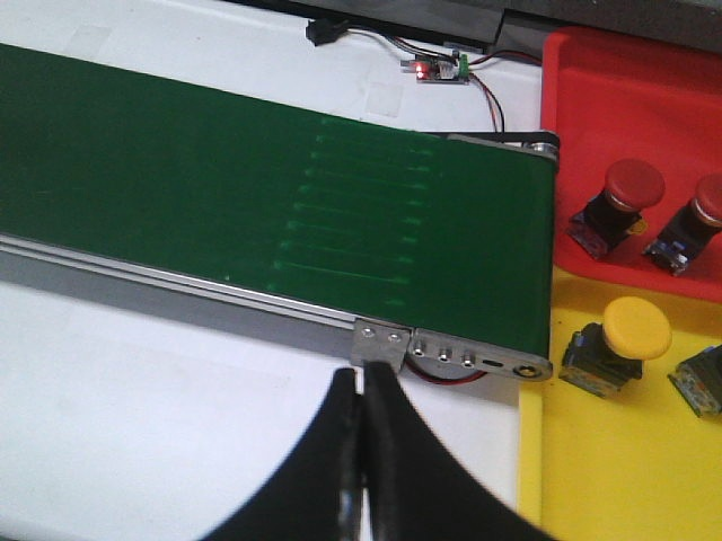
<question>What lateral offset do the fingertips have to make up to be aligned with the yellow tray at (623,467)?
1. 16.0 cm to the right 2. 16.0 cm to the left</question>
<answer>1. 16.0 cm to the right</answer>
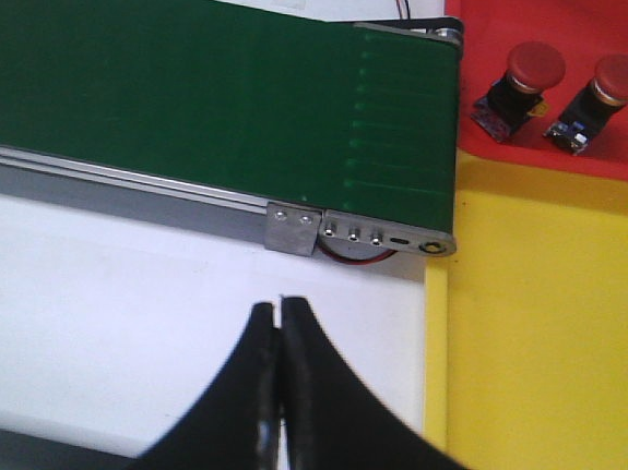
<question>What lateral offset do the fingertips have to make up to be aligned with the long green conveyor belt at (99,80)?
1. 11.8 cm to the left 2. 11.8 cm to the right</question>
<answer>1. 11.8 cm to the left</answer>
